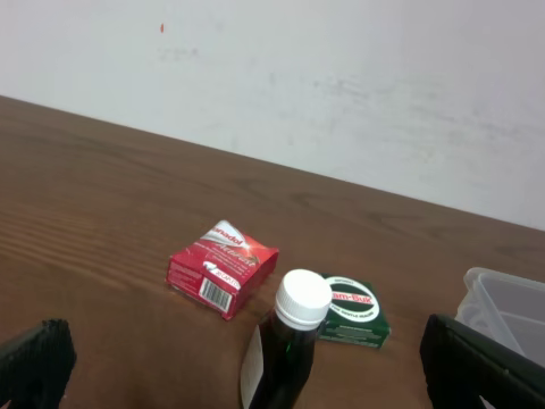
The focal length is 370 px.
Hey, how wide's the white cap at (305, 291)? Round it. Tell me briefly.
For the white cap at (305, 291), the width is 3 cm.
